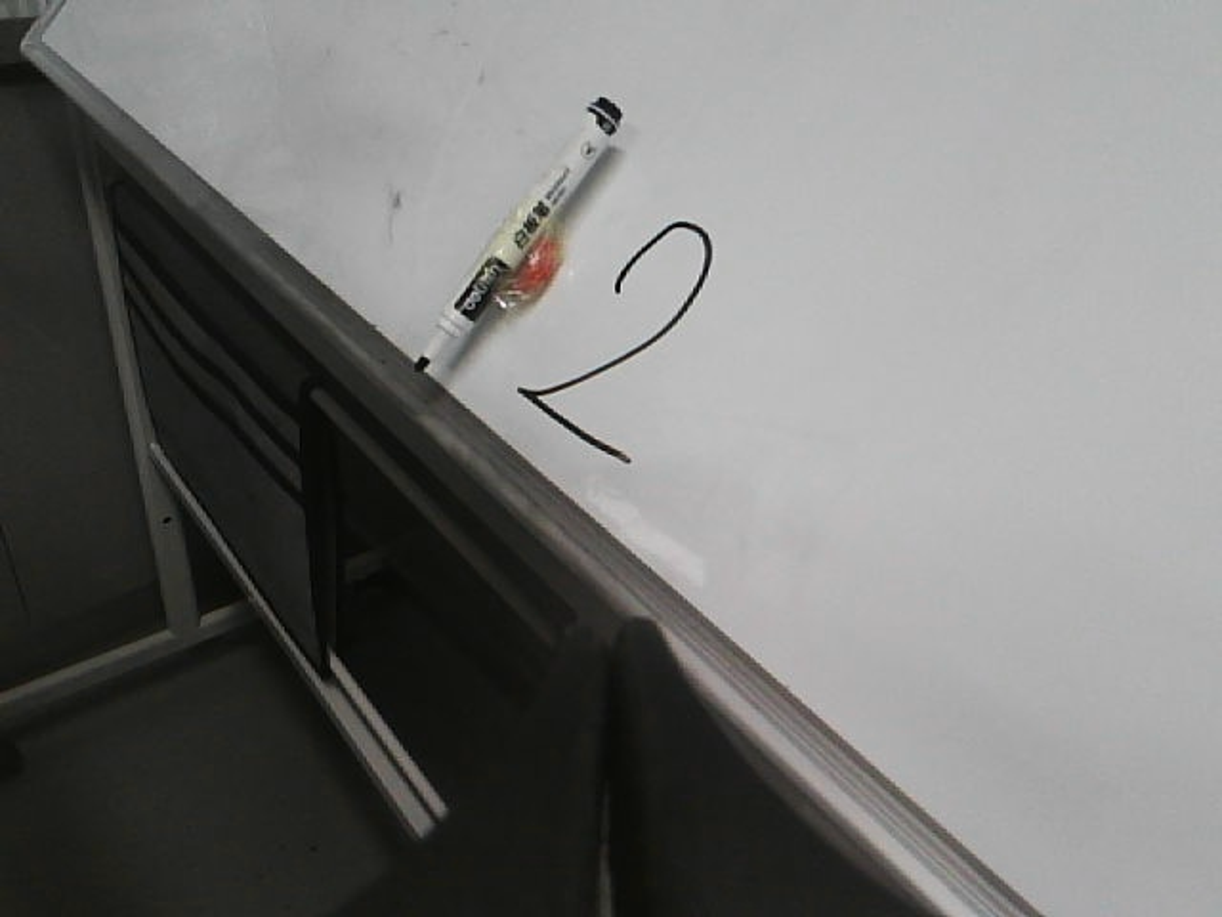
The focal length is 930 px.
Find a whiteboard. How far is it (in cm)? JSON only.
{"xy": [923, 430], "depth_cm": 29.6}
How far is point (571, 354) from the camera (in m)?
0.382
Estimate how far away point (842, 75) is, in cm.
35.5
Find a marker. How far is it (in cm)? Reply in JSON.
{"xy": [520, 230], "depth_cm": 38.7}
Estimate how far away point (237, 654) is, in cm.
140.1
